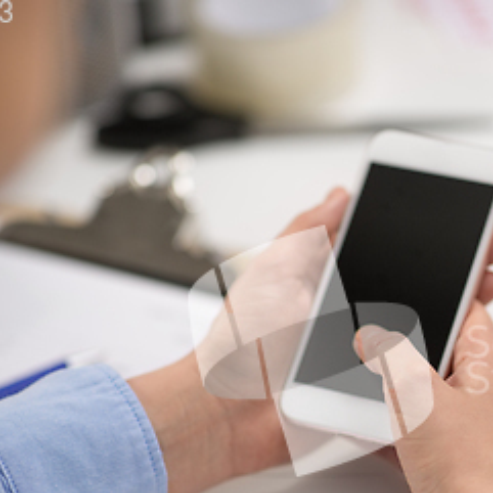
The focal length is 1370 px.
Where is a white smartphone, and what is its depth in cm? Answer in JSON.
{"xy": [395, 275], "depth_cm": 61.5}
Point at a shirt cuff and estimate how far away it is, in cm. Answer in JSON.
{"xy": [70, 463], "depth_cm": 57.1}
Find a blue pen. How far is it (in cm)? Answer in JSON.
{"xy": [7, 389], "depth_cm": 63.7}
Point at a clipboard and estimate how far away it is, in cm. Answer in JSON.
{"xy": [131, 226], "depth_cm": 76.6}
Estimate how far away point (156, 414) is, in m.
0.60
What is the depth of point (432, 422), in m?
0.56
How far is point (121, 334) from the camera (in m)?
0.70
